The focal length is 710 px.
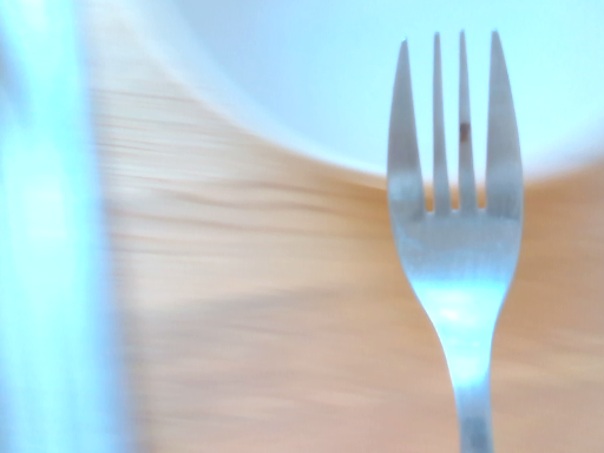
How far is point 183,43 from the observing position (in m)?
0.292

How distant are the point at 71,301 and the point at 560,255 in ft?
0.616

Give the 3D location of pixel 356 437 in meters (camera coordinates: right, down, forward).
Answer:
(0.020, 0.077, 0.262)

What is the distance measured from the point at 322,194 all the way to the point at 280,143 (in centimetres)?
2.7

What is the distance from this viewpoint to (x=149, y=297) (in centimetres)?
28.0

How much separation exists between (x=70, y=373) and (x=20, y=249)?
0.175ft

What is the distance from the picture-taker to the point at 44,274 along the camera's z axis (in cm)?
28.5

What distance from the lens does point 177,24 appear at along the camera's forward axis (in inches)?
11.59

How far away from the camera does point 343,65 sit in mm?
286

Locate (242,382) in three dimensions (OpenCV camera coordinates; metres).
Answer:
(-0.022, 0.059, 0.270)

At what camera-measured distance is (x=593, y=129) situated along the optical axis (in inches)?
10.62

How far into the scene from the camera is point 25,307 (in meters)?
0.283

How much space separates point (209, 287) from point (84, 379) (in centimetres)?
5.8

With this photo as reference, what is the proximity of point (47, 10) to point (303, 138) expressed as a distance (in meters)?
0.126

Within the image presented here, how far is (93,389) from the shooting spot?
0.275 metres

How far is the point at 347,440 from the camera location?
0.860ft

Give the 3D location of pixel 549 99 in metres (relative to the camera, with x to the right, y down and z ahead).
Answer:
(0.095, -0.049, 0.273)

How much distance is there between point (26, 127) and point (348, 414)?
0.568 feet
